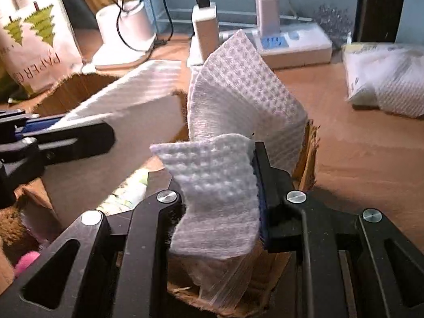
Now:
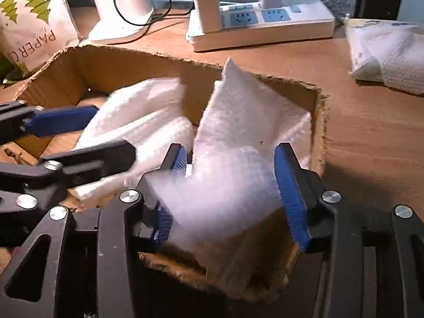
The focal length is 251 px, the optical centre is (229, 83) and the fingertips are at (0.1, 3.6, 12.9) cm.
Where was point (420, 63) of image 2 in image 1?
[416, 85]
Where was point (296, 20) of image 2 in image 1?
[294, 47]
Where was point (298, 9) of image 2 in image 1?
[297, 36]
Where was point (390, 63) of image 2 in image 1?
[385, 88]
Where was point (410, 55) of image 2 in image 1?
[406, 78]
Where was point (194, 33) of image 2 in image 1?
[195, 61]
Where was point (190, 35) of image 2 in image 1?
[190, 63]
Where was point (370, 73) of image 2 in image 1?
[366, 98]
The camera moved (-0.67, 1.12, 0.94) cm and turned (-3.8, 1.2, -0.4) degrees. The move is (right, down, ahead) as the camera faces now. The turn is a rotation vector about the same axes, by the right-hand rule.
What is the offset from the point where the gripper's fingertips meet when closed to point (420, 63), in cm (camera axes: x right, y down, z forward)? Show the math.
Same point in image 1: (416, 85)
Lens distortion: too large to triangulate
Depth ≈ 20.7 cm
Right of the camera ≈ 20.2 cm
Down from the camera ≈ -2.1 cm
Offset = (right, down, depth) − fingertips = (20.2, -2.1, 20.7) − (0.1, 3.6, 12.9) = (20.1, -5.7, 7.8) cm
If I closed now, would that point be between the fingertips? no
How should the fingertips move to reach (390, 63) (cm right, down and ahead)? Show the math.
Same point in image 1: (385, 88)
Lens distortion: too large to triangulate
Depth ≈ 22.1 cm
Right of the camera ≈ 16.7 cm
Down from the camera ≈ -2.0 cm
Offset = (right, down, depth) − fingertips = (16.7, -2.0, 22.1) − (0.1, 3.6, 12.9) = (16.6, -5.6, 9.2) cm
If I closed now, would that point be between the fingertips? no
